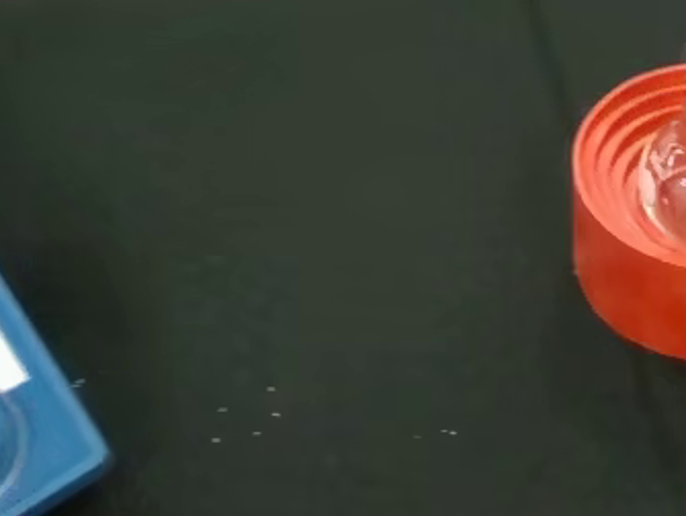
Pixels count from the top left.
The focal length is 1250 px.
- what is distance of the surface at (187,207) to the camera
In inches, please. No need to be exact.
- 19 in.
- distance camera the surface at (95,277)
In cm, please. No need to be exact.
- 47 cm.
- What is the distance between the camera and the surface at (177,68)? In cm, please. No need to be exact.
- 54 cm.
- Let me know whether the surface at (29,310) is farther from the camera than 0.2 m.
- Yep.
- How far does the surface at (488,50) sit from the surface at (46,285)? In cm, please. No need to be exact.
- 20 cm.
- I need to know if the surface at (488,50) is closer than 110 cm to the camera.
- Yep.
